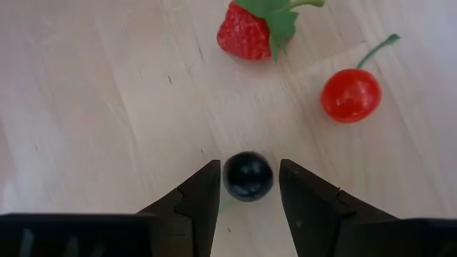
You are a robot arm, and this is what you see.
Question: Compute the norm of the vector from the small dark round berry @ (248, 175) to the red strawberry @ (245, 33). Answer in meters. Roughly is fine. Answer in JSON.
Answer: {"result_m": 0.06}

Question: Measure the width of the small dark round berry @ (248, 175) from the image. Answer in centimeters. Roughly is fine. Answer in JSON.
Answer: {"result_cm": 2}

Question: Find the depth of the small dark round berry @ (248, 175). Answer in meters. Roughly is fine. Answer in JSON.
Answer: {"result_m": 0.10}

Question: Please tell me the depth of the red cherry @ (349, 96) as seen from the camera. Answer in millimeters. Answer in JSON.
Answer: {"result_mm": 97}

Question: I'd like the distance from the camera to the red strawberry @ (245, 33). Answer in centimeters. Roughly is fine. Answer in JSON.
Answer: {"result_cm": 10}

